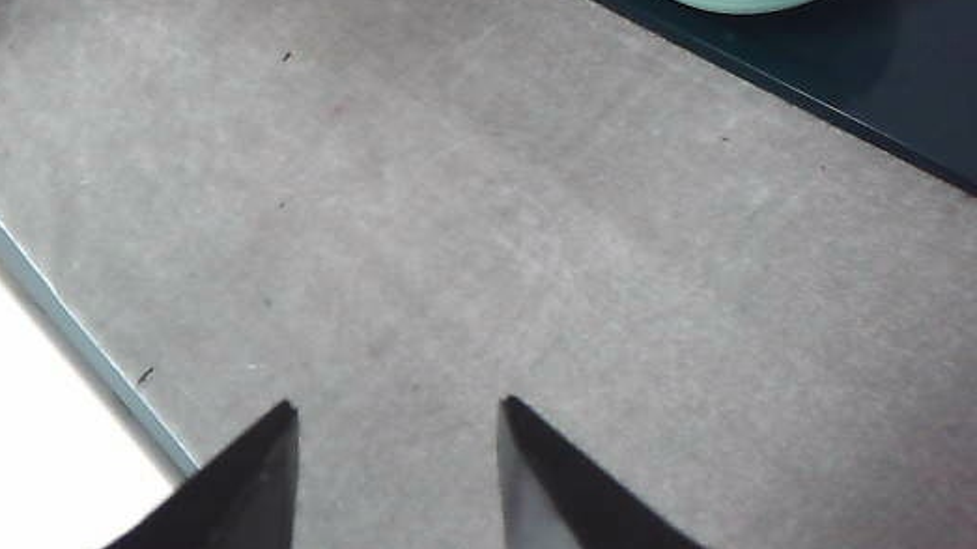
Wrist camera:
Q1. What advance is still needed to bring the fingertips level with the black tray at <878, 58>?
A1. Close to 20.1 cm.

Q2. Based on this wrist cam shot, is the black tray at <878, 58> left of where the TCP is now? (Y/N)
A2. N

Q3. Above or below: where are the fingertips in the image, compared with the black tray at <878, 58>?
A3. In the image, the fingertips are below the black tray at <878, 58>.

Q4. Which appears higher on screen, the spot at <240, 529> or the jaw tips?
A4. The jaw tips are higher in the picture.

